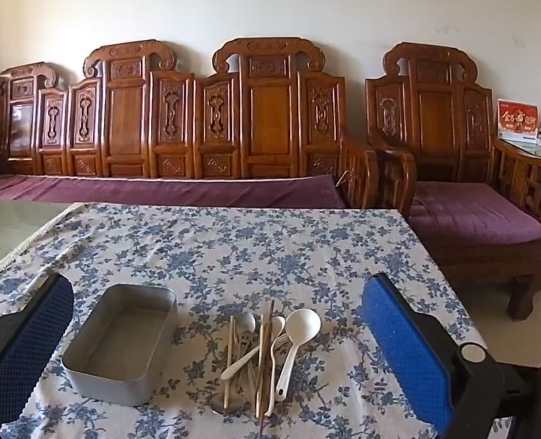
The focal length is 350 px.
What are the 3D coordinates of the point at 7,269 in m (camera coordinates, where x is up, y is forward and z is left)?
(-0.132, 0.630, 0.581)

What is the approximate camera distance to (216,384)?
445mm

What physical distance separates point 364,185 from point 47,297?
112.7cm

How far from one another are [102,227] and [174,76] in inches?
38.60

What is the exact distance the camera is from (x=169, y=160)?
161.8 cm

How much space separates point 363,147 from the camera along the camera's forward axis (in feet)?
3.897

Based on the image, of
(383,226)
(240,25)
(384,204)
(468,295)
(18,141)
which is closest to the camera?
(383,226)

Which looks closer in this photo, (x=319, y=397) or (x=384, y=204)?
(x=319, y=397)

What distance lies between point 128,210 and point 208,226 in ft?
0.892

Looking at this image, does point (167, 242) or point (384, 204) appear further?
point (384, 204)

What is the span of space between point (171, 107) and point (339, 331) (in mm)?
1374

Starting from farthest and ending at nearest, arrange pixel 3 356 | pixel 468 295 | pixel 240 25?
1. pixel 240 25
2. pixel 468 295
3. pixel 3 356

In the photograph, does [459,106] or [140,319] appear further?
[459,106]

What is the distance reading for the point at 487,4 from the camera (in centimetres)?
134.7

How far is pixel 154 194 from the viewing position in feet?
4.617

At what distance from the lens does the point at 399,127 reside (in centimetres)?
154.7

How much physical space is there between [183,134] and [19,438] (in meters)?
1.472

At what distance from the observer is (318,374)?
46.6cm

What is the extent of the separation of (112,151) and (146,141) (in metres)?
0.196

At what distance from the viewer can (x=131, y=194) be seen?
1.406 m

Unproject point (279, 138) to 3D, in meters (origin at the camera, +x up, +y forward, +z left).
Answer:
(0.364, 1.581, -0.043)

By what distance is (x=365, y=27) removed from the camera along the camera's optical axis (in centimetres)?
146.8

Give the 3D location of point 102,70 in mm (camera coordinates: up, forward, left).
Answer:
(753, 1544, 846)
